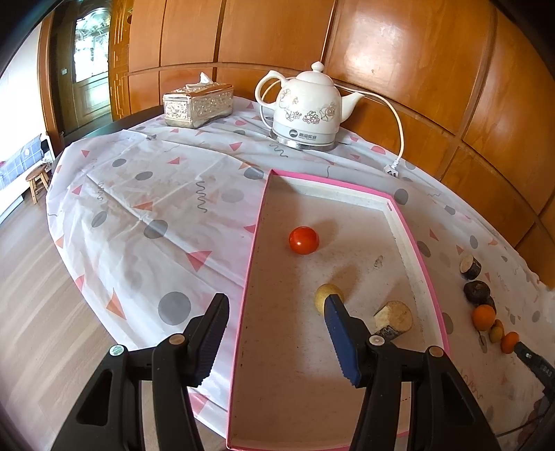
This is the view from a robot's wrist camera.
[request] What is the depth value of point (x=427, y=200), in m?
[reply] It's about 0.329 m away.
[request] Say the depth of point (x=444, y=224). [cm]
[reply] The camera is 32.6 cm from point (x=444, y=224).
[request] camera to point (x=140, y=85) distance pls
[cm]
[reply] I'd say 72.3 cm.
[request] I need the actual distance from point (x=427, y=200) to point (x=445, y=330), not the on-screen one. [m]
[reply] roughly 0.280 m
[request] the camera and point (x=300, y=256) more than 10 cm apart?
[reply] Yep
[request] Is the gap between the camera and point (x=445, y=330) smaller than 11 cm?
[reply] Nope
